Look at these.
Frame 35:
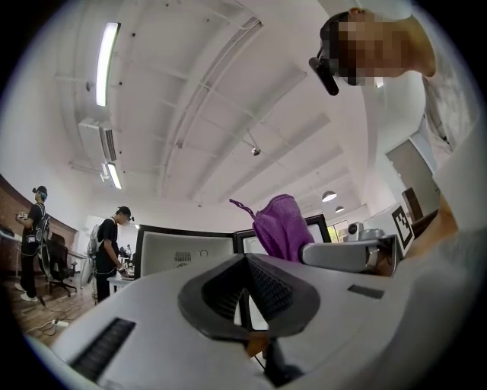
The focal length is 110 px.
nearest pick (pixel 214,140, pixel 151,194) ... pixel 214,140
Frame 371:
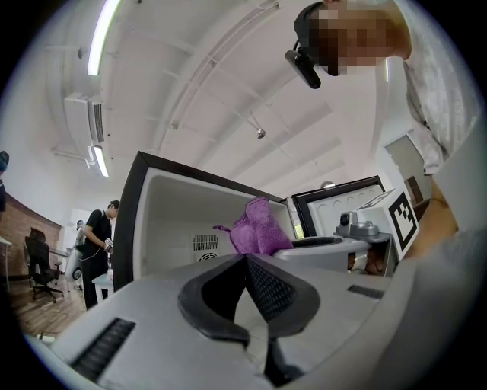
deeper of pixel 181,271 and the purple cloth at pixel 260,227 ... the purple cloth at pixel 260,227
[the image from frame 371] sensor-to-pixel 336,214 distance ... 0.33 metres
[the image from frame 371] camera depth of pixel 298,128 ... 2.80 metres
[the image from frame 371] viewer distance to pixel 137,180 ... 0.11 metres
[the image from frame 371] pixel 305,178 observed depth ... 4.55 metres
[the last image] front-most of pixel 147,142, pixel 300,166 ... pixel 147,142
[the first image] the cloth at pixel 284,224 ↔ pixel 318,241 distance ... 0.45 metres
